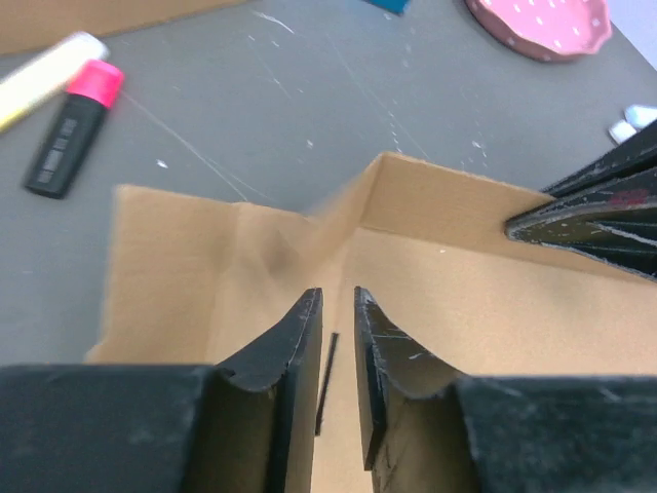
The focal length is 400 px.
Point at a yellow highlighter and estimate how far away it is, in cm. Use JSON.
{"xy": [35, 81], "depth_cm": 26.9}
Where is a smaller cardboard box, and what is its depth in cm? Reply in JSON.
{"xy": [438, 245], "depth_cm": 21.5}
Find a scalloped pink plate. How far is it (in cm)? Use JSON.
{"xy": [544, 30], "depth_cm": 45.3}
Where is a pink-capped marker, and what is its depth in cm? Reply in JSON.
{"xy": [94, 89], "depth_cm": 27.5}
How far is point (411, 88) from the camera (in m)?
0.377
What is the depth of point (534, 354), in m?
0.223
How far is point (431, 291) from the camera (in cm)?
21.6
